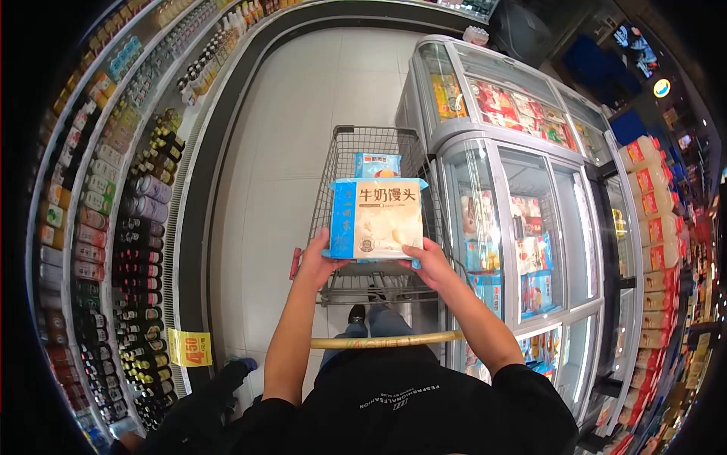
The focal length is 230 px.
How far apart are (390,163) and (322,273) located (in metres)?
0.757

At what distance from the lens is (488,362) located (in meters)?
0.401

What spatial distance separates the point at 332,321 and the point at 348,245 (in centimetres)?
104.0

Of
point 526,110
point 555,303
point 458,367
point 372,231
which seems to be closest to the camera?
point 372,231

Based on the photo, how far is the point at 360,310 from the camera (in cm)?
144.2

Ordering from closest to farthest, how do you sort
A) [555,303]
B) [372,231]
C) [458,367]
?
[372,231]
[458,367]
[555,303]

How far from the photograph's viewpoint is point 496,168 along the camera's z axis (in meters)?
0.742

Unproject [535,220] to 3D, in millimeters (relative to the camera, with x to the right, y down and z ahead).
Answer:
(914, -92, 1148)

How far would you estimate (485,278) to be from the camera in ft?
3.069

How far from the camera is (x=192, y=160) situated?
1.038 m

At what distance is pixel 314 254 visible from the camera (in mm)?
477

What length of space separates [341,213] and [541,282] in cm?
114.5

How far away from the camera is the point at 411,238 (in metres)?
0.540

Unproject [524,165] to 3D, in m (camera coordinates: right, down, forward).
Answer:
(0.663, -0.320, 0.884)

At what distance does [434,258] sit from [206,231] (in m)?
1.463

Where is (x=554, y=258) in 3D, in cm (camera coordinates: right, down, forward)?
(99.4, 12.9, 105.4)

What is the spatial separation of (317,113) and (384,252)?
164.4 centimetres

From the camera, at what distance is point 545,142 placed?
2.643 feet

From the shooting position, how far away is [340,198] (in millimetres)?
566

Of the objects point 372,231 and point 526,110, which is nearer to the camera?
point 372,231

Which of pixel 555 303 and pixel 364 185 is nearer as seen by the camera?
pixel 364 185

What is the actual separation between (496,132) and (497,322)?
0.772 m
